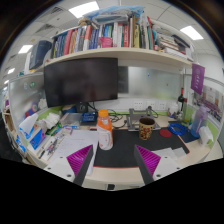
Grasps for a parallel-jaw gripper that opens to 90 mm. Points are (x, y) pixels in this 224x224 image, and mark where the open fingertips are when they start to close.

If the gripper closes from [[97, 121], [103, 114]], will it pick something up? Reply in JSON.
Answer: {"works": true}

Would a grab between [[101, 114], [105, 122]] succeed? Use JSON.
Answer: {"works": true}

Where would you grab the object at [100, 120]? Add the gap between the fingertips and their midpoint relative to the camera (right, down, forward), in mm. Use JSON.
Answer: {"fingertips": [[92, 119], [113, 115]], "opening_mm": 88, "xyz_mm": [-36, 24, 350]}

